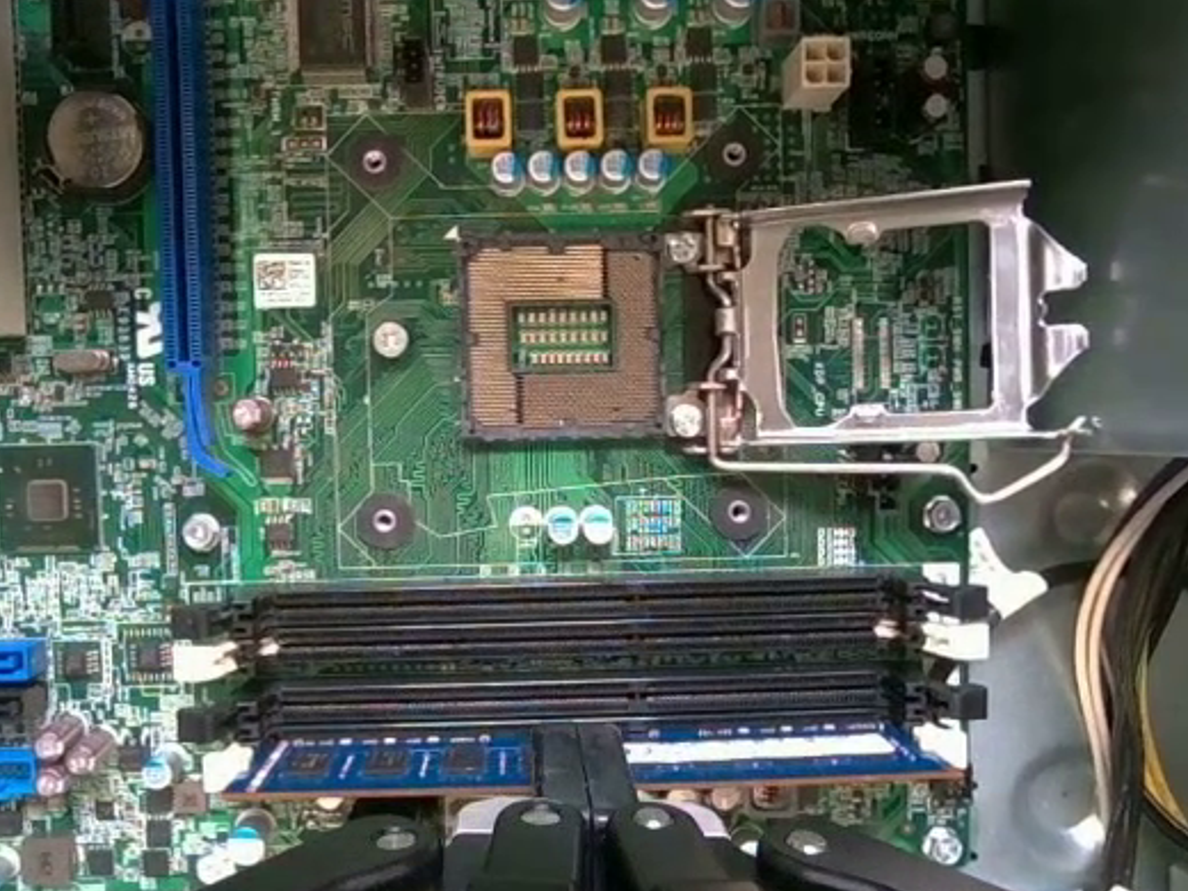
need width of the open CPU socket at x=563, y=332 ~40 millimeters
Where along the depth axis is the ram at x=494, y=761, counting from the camera? ~177 millimeters
What's the z-distance of the white latches at x=951, y=638 from the camera? ~177 millimeters
Looking at this photo, what's the depth of the open CPU socket at x=563, y=332? ~190 millimeters
